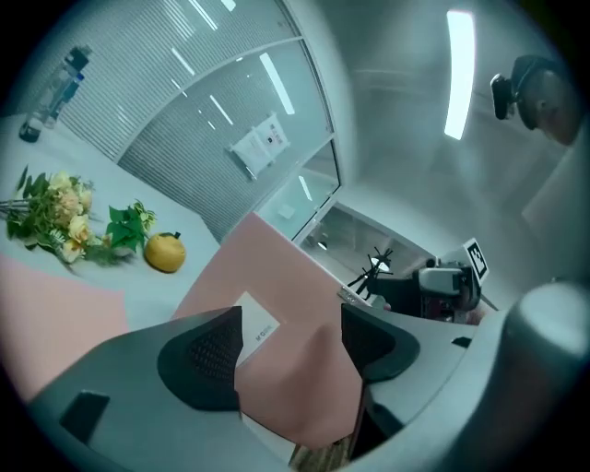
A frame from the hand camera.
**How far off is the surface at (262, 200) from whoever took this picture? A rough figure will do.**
1.3m

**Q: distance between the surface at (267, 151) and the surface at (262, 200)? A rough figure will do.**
0.5m

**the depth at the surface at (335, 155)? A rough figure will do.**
1.7m

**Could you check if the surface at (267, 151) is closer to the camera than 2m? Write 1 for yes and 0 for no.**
1

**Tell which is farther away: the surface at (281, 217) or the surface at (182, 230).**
The surface at (281, 217)

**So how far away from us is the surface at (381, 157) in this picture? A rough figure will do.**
2.0m

